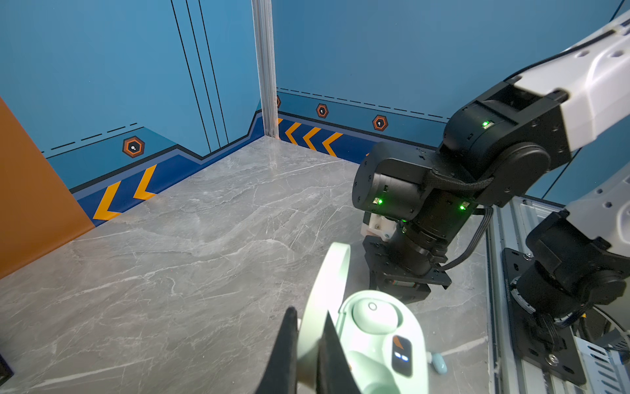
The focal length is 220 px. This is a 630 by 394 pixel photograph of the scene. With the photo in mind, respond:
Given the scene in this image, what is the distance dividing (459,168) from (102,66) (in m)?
0.621

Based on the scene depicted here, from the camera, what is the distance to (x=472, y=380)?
279mm

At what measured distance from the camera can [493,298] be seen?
1.186ft

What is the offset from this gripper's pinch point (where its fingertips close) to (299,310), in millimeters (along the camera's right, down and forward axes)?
(-14, 118, 245)

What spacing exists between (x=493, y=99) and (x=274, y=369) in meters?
0.262

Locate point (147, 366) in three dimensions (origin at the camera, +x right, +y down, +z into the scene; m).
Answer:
(-0.206, 0.208, 0.282)

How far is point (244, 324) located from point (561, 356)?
16.99 inches

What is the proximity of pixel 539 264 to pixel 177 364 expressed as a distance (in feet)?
1.699

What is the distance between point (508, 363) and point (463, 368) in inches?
2.58

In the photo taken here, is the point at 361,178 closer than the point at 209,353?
Yes

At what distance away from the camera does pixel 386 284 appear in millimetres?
264

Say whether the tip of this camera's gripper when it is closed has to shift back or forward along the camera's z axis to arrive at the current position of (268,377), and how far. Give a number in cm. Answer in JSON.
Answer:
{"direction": "back", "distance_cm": 3.6}

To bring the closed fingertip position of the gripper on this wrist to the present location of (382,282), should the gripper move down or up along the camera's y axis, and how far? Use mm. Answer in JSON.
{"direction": "down", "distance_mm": 50}

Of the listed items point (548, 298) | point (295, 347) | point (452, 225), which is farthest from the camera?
point (548, 298)

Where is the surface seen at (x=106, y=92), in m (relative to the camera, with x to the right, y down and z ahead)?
(-0.405, -0.190, 0.442)

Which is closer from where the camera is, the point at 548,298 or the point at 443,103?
the point at 548,298

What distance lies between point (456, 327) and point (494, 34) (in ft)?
1.766

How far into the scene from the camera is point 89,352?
293mm

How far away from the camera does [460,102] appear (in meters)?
0.539

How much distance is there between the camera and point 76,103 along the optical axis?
410 millimetres

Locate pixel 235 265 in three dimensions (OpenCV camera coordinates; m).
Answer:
(-0.132, 0.122, 0.398)

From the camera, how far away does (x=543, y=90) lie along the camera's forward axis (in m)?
0.173

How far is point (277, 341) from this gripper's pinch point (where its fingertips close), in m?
0.025

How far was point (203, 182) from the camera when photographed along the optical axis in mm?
597

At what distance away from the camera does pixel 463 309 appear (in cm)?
34.7

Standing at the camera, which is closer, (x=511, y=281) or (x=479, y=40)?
(x=511, y=281)

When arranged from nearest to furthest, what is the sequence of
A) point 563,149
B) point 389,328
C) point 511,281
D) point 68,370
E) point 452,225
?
1. point 389,328
2. point 563,149
3. point 452,225
4. point 68,370
5. point 511,281
